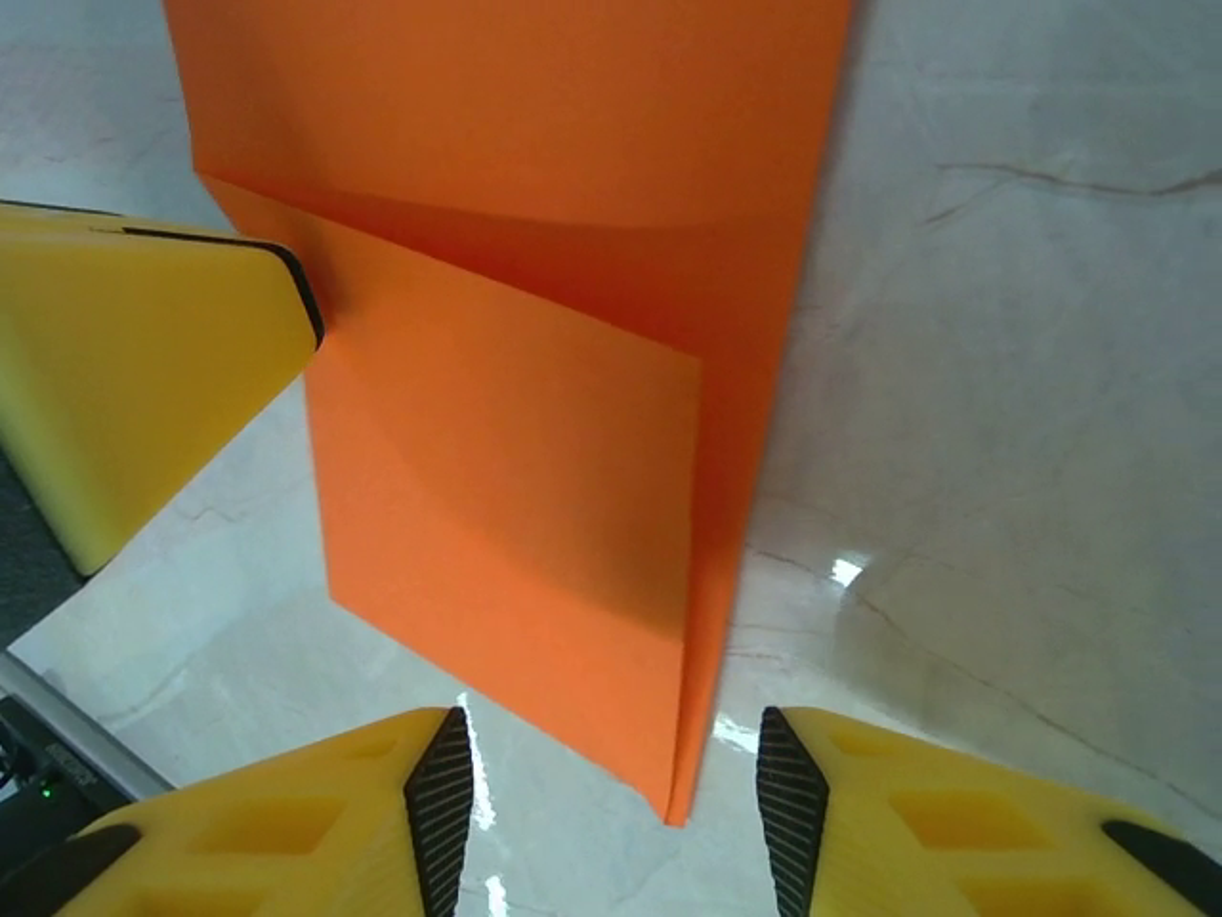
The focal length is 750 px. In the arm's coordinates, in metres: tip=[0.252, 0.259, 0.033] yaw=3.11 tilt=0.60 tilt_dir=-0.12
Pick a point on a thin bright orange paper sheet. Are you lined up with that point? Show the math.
Thin bright orange paper sheet: at (541, 201)
Where the gripper would land, going straight down: (704, 643)
Error right in the picture ≈ -0.024 m
Error up in the picture ≈ 0.061 m
Picture right, in the arm's axes = (cos(yaw), sin(yaw)) = (cos(3.11), sin(3.11)) = (-1.000, 0.032)
Picture up, in the arm's axes = (-sin(yaw), cos(yaw)) = (-0.032, -1.000)
Move = error right × picture right + error up × picture up = -0.024 × (-1.000, 0.032) + 0.061 × (-0.032, -1.000) = (0.022, -0.062) m
New position = tip + move = (0.252, 0.259) + (0.022, -0.062) = (0.274, 0.197) m
Distance to move = √(0.022² + (-0.062)²) = 0.066 m
Lined up (within 0.02 m)? 0.066 ≥ 0.02, so no
